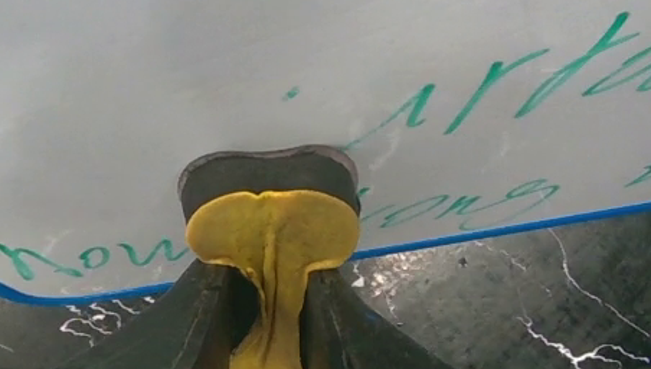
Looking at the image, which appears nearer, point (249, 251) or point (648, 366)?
point (249, 251)

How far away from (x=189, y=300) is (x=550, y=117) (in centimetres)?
8.8

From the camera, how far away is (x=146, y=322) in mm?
95

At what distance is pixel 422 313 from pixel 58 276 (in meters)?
0.12

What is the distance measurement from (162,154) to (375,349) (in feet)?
0.20

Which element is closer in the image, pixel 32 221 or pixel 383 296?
pixel 32 221

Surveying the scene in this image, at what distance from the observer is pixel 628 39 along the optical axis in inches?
4.74

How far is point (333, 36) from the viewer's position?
4.13 inches

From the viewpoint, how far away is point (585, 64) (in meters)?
0.13

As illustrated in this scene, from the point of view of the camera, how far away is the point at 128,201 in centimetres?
13.9

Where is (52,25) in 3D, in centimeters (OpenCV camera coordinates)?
(-4.1, -2.4, 9.1)

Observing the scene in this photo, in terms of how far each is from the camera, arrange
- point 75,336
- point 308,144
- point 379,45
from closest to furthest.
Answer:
1. point 379,45
2. point 308,144
3. point 75,336

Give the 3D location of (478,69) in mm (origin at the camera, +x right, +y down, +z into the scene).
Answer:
(29, -22, 120)

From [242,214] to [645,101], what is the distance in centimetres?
9.3

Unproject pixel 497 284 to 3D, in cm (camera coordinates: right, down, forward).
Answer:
(5.6, 3.3, 20.9)

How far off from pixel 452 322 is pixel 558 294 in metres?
0.04

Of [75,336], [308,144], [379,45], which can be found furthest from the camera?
[75,336]

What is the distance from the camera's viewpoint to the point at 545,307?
21.0cm

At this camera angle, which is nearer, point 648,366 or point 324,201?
point 324,201

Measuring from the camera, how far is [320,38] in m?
0.10

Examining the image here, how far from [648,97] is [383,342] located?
0.09 metres

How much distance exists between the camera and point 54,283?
17.4cm

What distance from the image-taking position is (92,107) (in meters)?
0.11
